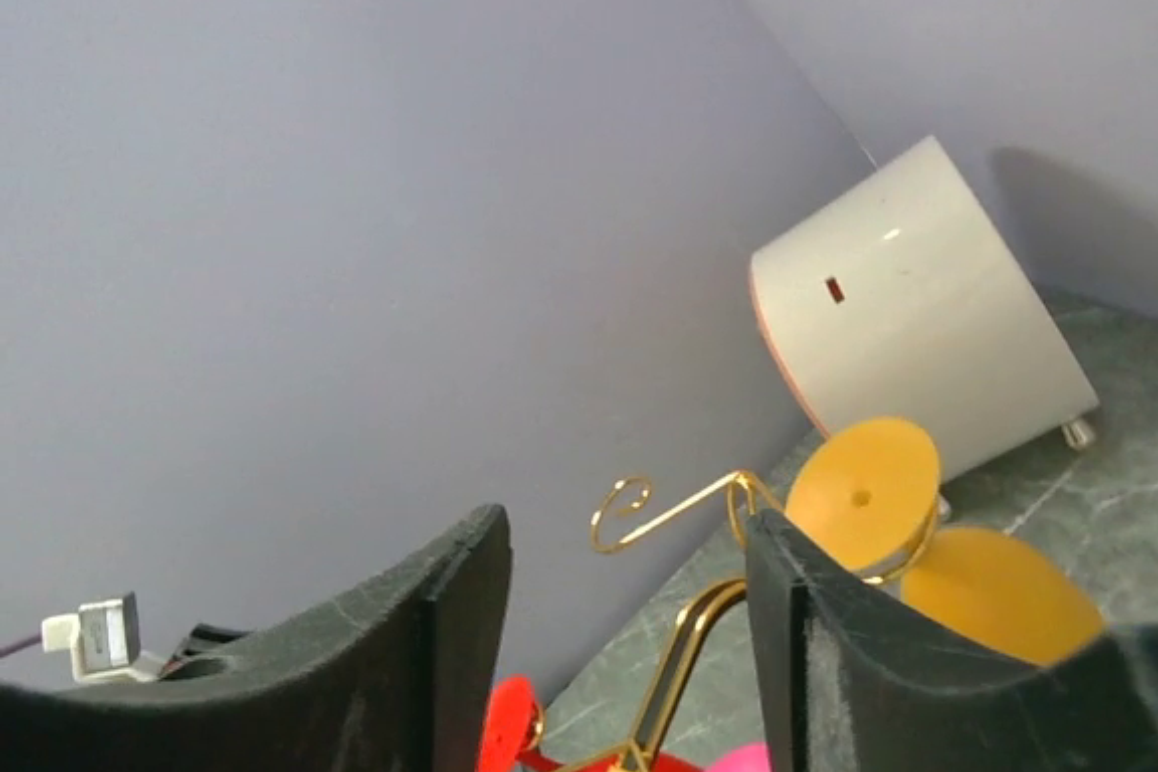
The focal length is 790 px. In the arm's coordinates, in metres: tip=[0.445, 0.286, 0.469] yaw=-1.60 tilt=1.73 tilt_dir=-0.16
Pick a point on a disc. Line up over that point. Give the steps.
Disc: at (865, 497)
Going straight down, the gripper lands: below the image
Gap right in the image ≈ -0.016 m
Gap up in the image ≈ 0.140 m
Image right, in the arm's axes = (cos(yaw), sin(yaw)) = (cos(-1.60), sin(-1.60)) = (-0.029, -1.000)
Image up, in the arm's axes = (-sin(yaw), cos(yaw)) = (1.000, -0.029)
Move = gap right · image right + gap up · image up = -0.016 · (-0.029, -1.000) + 0.140 · (1.000, -0.029) = (0.140, 0.012) m
Goal = tip + move = (0.445, 0.286) + (0.140, 0.012) = (0.585, 0.298) m
Length of the move = √(0.140² + 0.012²) = 0.141 m
Lined up already (within 0.02 m)? 0.141 ≥ 0.02, so no
